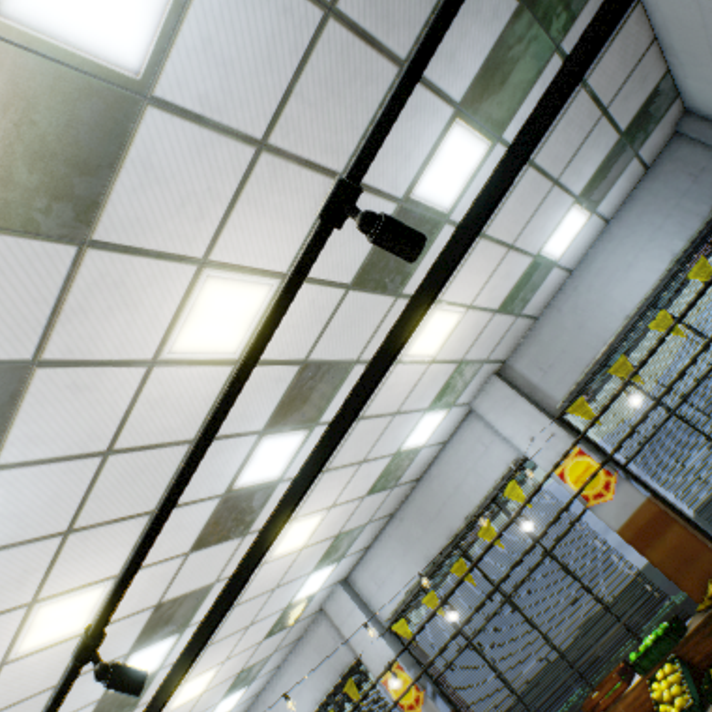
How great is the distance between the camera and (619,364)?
900 cm

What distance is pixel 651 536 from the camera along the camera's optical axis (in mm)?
8827

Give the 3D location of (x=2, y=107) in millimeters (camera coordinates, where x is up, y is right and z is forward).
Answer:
(1135, -1616, 2551)

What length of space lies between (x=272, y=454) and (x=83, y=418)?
2657 millimetres

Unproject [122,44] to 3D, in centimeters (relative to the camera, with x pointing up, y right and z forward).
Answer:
(152, -114, 273)

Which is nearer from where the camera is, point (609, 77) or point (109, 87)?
point (109, 87)

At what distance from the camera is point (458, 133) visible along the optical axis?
513cm

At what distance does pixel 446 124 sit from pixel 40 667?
21.4 ft

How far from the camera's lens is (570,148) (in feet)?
22.3

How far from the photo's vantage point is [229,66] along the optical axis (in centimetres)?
321

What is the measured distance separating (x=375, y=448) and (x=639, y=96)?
554 cm

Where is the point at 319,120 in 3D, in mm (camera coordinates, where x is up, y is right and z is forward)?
(1593, -255, 3936)

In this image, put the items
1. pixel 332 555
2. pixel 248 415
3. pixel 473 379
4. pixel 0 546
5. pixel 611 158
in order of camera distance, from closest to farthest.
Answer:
pixel 0 546 < pixel 248 415 < pixel 611 158 < pixel 473 379 < pixel 332 555

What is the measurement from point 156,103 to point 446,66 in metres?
2.41

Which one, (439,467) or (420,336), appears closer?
(420,336)

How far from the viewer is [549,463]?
9577 millimetres

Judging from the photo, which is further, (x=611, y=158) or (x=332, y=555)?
(x=332, y=555)

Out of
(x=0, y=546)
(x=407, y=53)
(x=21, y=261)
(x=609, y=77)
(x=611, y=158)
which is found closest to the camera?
(x=21, y=261)

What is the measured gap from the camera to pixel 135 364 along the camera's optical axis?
4214mm

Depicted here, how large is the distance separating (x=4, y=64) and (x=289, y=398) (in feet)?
13.3

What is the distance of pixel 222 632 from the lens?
9115mm

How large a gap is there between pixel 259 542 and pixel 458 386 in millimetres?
7520

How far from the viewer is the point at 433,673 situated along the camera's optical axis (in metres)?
11.3
